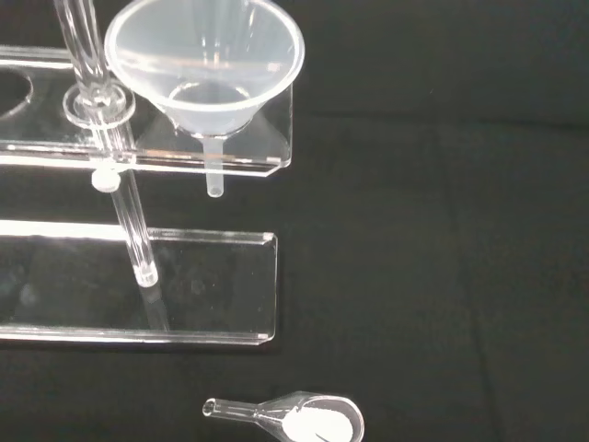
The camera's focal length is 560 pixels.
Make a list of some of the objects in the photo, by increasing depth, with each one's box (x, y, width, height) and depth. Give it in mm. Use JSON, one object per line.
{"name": "clear glass tube", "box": [54, 0, 103, 287], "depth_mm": 246}
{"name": "glass weighing funnel", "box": [105, 0, 200, 197], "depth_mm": 285}
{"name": "glass weighing funnel", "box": [202, 391, 162, 51], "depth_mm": 377}
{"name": "clear acrylic stand", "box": [0, 0, 292, 344], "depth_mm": 434}

